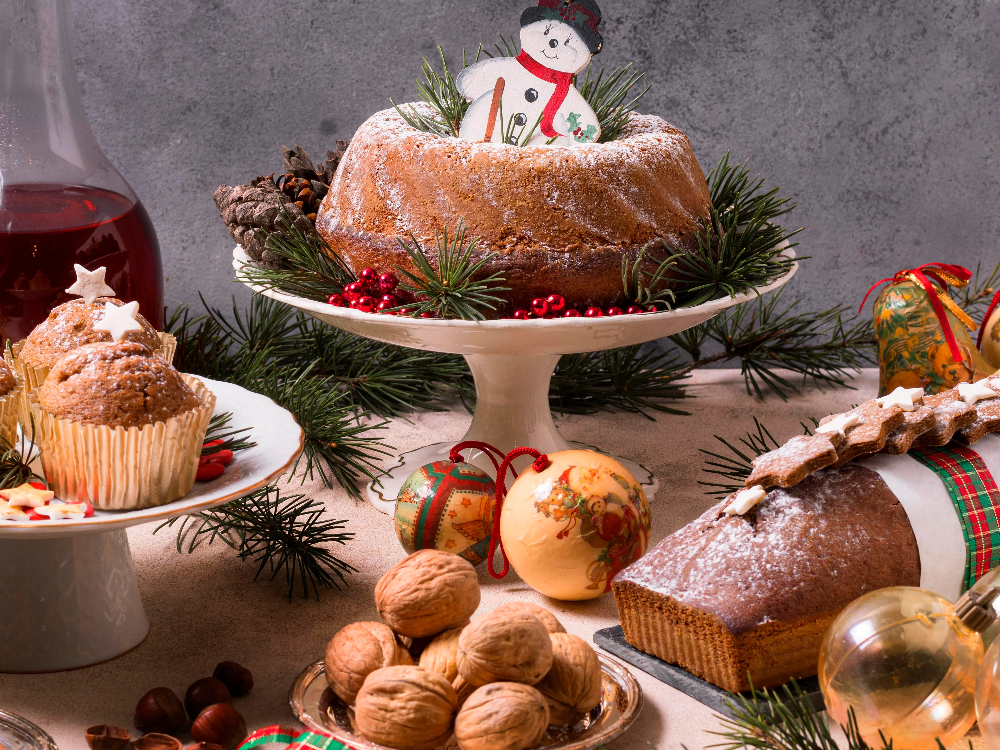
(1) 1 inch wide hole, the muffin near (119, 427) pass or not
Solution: No
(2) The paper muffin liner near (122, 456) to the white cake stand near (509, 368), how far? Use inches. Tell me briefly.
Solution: About 11.7 inches apart.
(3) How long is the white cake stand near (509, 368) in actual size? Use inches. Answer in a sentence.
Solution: That's around 10.7 inches.
